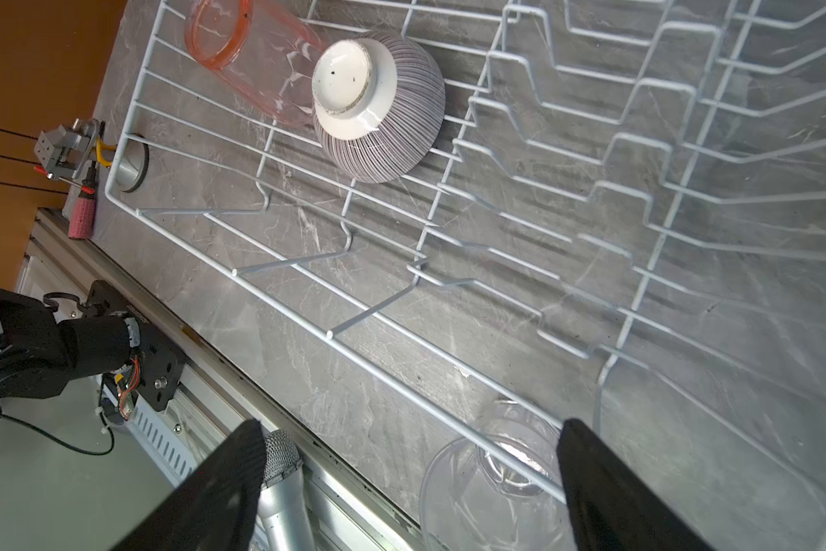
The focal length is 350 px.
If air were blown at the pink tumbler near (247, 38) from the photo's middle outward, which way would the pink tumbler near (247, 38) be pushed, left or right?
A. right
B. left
B. left

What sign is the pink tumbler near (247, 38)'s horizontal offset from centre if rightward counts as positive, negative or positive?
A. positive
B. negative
B. negative

